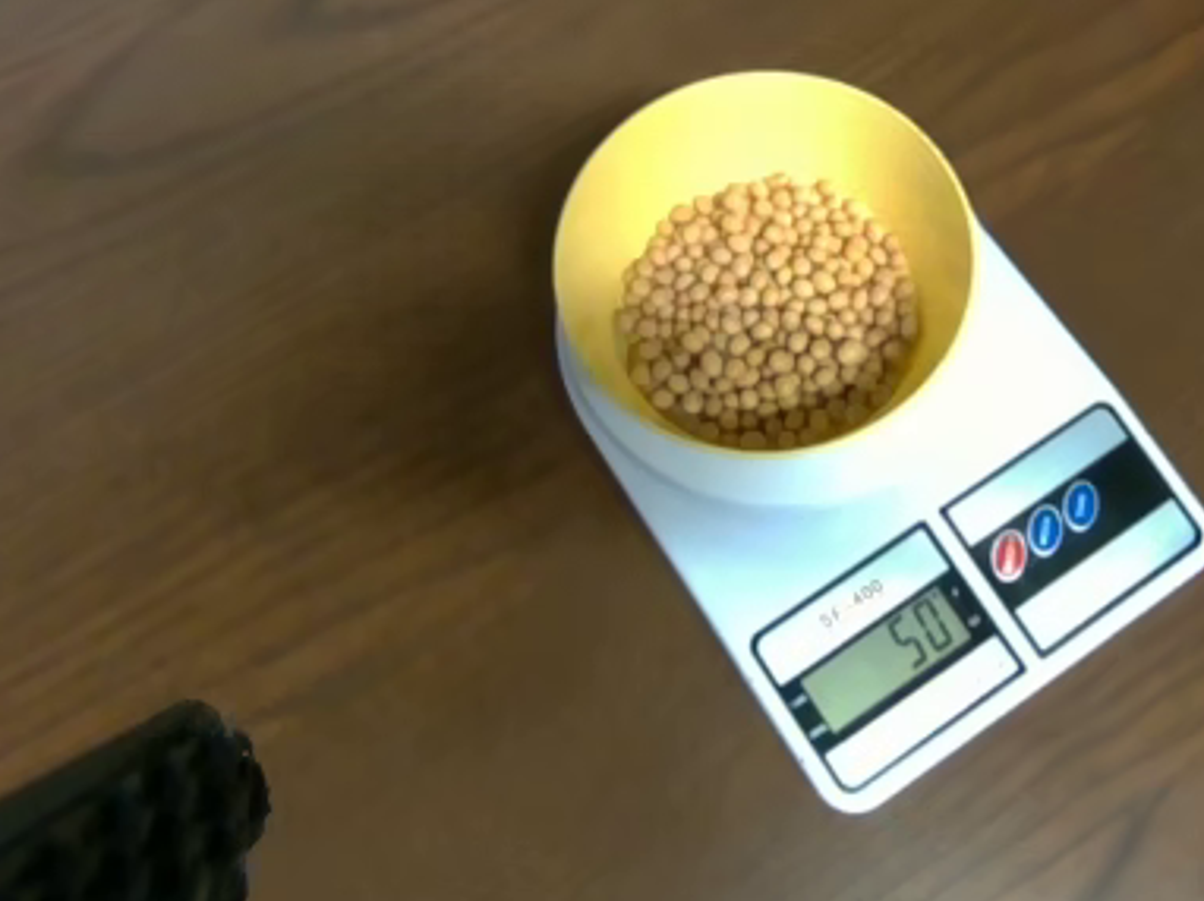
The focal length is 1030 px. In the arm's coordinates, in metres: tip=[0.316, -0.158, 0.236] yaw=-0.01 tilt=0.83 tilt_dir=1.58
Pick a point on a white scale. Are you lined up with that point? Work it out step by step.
White scale: at (906, 603)
Where the gripper would land if lowered straight down: (761, 784)
Error right in the picture ≈ 0.045 m
Error up in the picture ≈ 0.053 m
Picture right, in the arm's axes = (cos(yaw), sin(yaw)) = (cos(-0.01), sin(-0.01)) = (1.000, -0.010)
Picture up, in the arm's axes = (-sin(yaw), cos(yaw)) = (0.010, 1.000)
Move = error right × picture right + error up × picture up = 0.045 × (1.000, -0.010) + 0.053 × (0.010, 1.000) = (0.046, 0.053) m
Goal = tip + move = (0.316, -0.158) + (0.046, 0.053) = (0.362, -0.105) m
Distance to move = √(0.046² + 0.053²) = 0.070 m
Lined up (within 0.02 m)? 0.070 ≥ 0.02, so no
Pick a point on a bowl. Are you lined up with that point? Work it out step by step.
Bowl: at (758, 124)
Where the gripper would land if lowered straight down: (761, 784)
Error right in the picture ≈ -0.001 m
Error up in the picture ≈ 0.193 m
Picture right, in the arm's axes = (cos(yaw), sin(yaw)) = (cos(-0.01), sin(-0.01)) = (1.000, -0.010)
Picture up, in the arm's axes = (-sin(yaw), cos(yaw)) = (0.010, 1.000)
Move = error right × picture right + error up × picture up = -0.001 × (1.000, -0.010) + 0.193 × (0.010, 1.000) = (0.001, 0.193) m
Goal = tip + move = (0.316, -0.158) + (0.001, 0.193) = (0.317, 0.035) m
Distance to move = √(0.001² + 0.193²) = 0.193 m
Lined up (within 0.02 m)? 0.193 ≥ 0.02, so no
